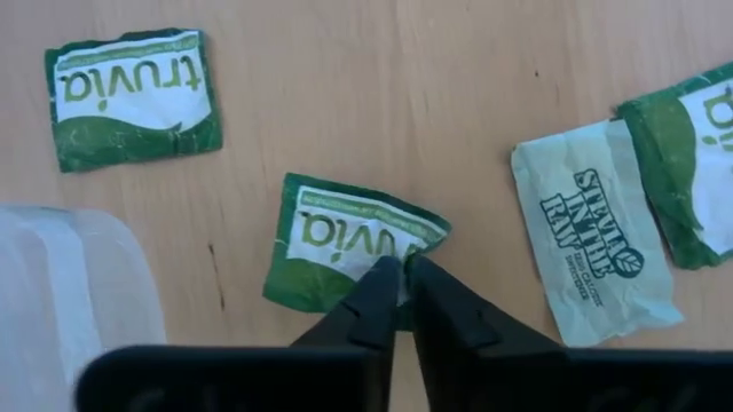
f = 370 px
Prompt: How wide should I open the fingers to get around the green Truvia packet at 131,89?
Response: 5.3 centimetres

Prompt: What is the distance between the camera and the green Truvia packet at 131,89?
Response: 11.5 centimetres

